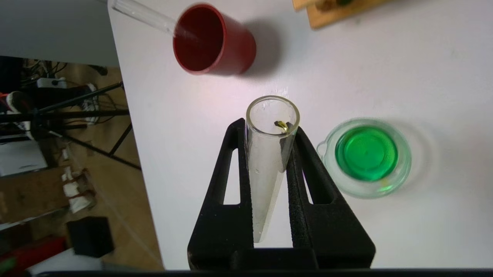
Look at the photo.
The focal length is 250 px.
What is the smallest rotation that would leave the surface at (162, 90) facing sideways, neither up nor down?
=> 90°
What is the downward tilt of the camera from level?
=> 60°
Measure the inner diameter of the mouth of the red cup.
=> 8 cm
